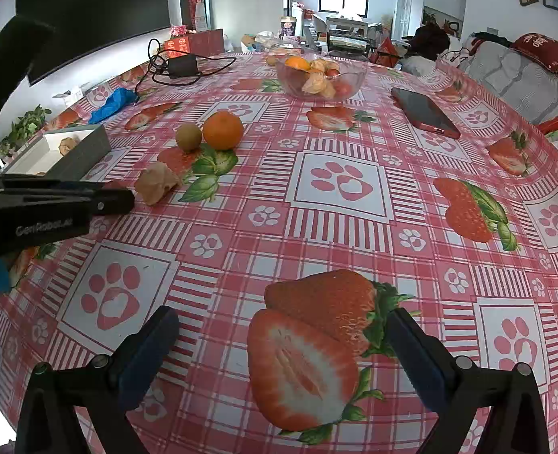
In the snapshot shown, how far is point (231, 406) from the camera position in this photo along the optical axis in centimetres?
8.3

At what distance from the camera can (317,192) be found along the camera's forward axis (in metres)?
0.171

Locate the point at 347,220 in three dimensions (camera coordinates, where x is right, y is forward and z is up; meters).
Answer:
(0.043, 0.153, 0.004)

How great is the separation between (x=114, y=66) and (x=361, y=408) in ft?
8.847

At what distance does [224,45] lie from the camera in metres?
2.564

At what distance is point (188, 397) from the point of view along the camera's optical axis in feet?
0.278

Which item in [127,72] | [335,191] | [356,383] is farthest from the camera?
[127,72]

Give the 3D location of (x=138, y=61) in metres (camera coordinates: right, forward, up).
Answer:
(-1.456, 1.848, 1.739)

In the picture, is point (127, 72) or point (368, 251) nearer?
point (368, 251)

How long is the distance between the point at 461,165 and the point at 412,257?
6.47 inches

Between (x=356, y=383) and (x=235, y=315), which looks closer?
(x=356, y=383)

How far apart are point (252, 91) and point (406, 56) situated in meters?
2.493

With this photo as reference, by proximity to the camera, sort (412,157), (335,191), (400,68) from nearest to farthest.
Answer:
(335,191), (412,157), (400,68)

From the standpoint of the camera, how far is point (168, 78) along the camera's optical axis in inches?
18.36

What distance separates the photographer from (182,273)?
5.06 inches

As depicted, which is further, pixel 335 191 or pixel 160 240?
pixel 335 191

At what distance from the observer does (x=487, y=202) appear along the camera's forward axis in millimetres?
171

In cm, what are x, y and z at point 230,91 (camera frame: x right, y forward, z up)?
(-7.4, 33.0, 20.5)

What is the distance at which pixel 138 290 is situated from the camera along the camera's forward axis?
4.73 inches

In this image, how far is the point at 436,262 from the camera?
0.430ft

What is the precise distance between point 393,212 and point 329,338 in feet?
0.329

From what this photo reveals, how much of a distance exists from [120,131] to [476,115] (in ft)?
1.841

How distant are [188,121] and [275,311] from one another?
247 millimetres
